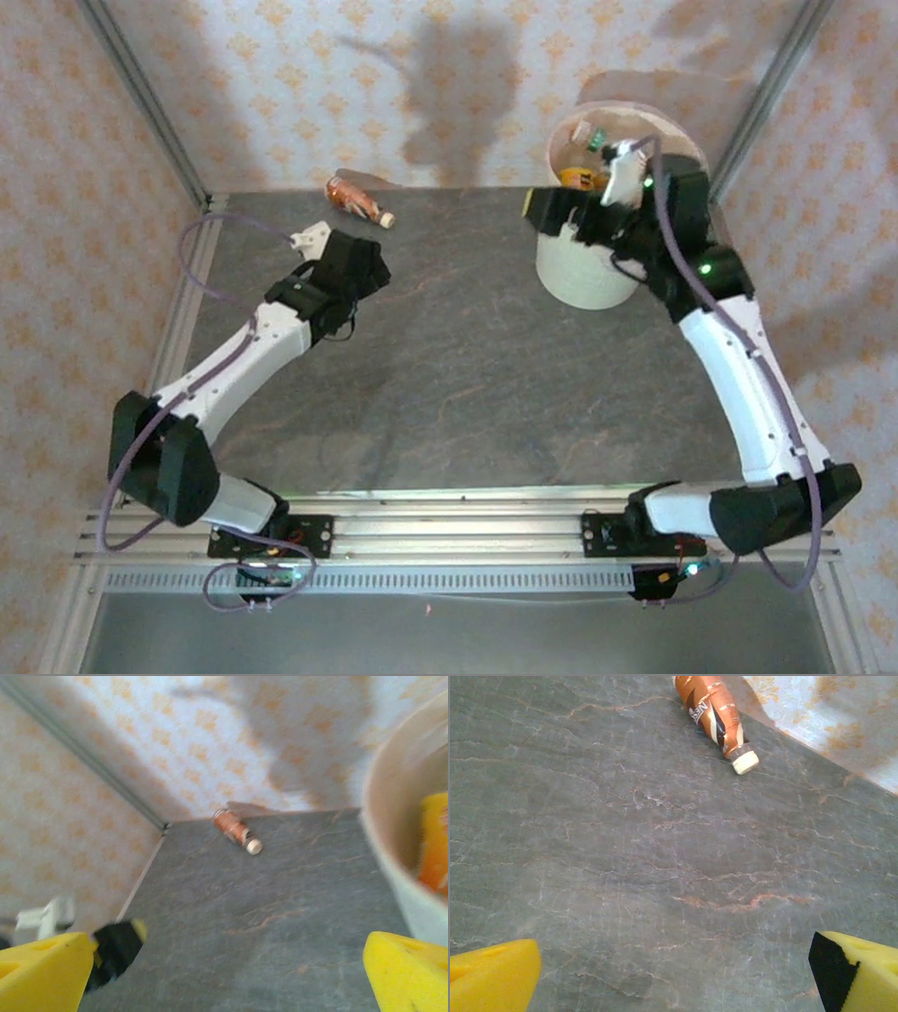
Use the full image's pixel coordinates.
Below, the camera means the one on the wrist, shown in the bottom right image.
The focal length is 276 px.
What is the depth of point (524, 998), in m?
0.087
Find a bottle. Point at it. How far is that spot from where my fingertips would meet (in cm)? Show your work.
Where the fingertips would meet: pixel (674, 946), depth ≈ 9.4 cm
Bottle: pixel (714, 712), depth ≈ 35.0 cm
Forward = object depth − fingertip depth = 35.0 − 9.4 = 25.6 cm
Right of the fingertips ≈ 5.5 cm
Down from the fingertips ≈ -20.3 cm
Total distance = √(forward² + right² + down²) = √(25.6² + 5.5² + (-20.3)²) = 33.1 cm
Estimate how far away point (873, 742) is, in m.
0.399
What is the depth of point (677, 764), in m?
0.360
